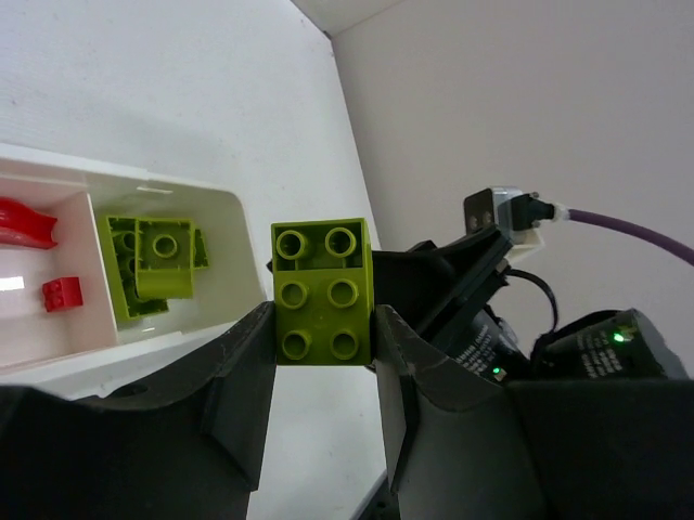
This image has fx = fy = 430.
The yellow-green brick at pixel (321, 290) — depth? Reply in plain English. 14.1 centimetres from the camera.
